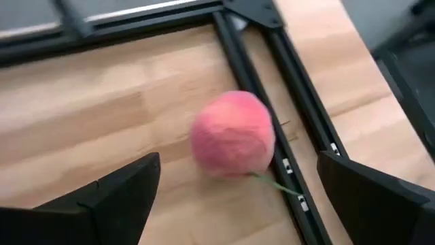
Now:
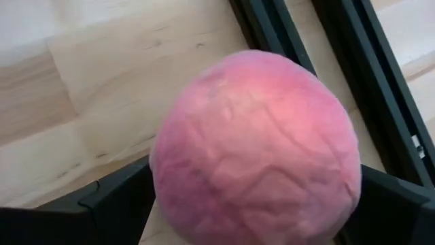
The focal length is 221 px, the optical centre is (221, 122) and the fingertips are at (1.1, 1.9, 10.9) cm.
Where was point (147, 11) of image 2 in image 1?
[187, 73]
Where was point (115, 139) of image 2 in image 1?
[167, 134]
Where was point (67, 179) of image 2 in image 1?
[142, 151]
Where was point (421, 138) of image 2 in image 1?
[337, 145]
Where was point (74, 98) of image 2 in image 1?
[149, 113]
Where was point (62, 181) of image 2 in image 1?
[139, 152]
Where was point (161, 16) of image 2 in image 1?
[194, 75]
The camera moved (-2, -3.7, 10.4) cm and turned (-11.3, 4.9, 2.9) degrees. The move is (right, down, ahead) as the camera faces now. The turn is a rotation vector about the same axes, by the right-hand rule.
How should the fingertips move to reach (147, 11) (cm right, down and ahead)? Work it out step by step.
In image 1: (187, 73)
Lens distortion: small
Without the rotation = (187, 73) rotated by (11.3, -4.9, -2.9) degrees = (160, 26)
Shift in y = 26 − 11 = 15 px
Pixels from centre = 26 − 122 = -96 px
Depth = (focal length × move down − pixels from centre × move ahead) / shift = (221 × (-3.7) − (-96) × 10.4) / 15 = (-817.7 − (-998.4)) / 15 = 180.7 / 15 = 12.0 cm
Right of the camera = (x − centre x) × depth / focal length = (147 − 221) × 12.0 / 221 = -4.0 cm
Down from the camera = (y − centre y) × depth / focal length = (11 − 122) × 12.0 / 221 = -6.0 cm
Offset = (right, down, depth) − fingertips = (-4.0, -6.0, 12.0) − (1.1, 1.9, 10.9) = (-5.1, -7.9, 1.1) cm
Is that point where the fingertips would close? no
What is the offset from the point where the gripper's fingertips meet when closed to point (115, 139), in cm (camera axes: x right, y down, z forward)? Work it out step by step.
In image 1: (167, 134)
Lens distortion: small
Without the rotation = (167, 134) rotated by (11.3, -4.9, -2.9) degrees = (146, 93)
Shift in y = 93 − 139 = -46 px
Pixels from centre = 93 − 122 = -29 px
Depth = (focal length × move down − pixels from centre × move ahead) / shift = (221 × (-3.7) − (-29) × 10.4) / (-46) = (-817.7 − (-301.6)) / (-46) = -516.1 / (-46) = 11.2 cm
Right of the camera = (x − centre x) × depth / focal length = (115 − 221) × 11.2 / 221 = -5.4 cm
Down from the camera = (y − centre y) × depth / focal length = (139 − 122) × 11.2 / 221 = 0.9 cm
Offset = (right, down, depth) − fingertips = (-5.4, 0.9, 11.2) − (1.1, 1.9, 10.9) = (-6.5, -1.0, 0.3) cm
Is that point where the fingertips would close? no
